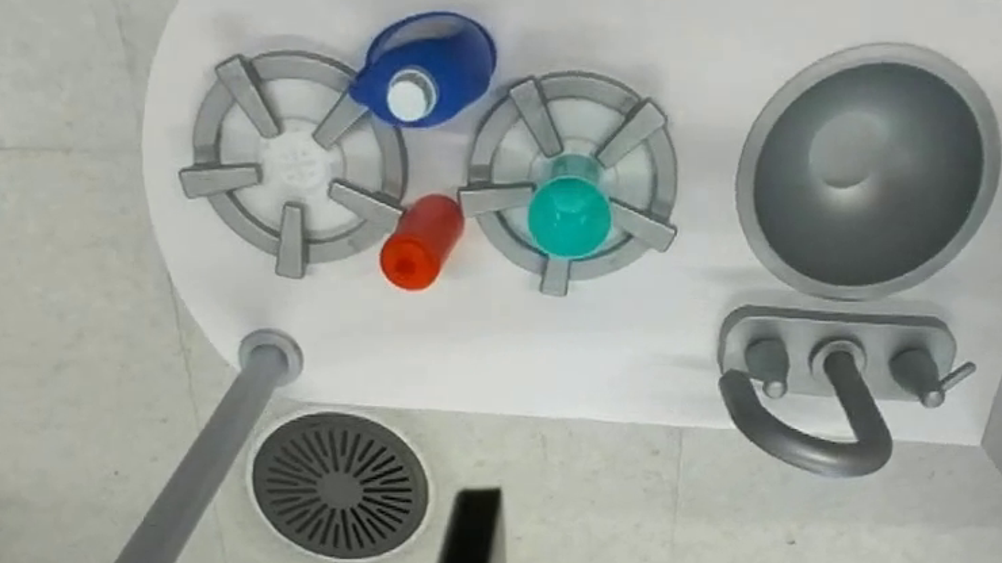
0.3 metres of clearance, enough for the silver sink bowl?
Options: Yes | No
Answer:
Yes
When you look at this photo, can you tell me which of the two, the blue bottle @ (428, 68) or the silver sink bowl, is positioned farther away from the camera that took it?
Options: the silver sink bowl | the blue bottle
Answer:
the silver sink bowl
